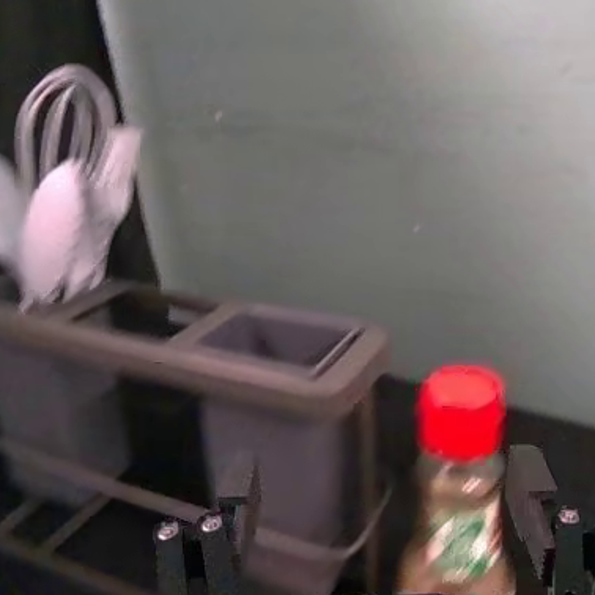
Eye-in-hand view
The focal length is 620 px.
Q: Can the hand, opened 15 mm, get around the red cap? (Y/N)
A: N.
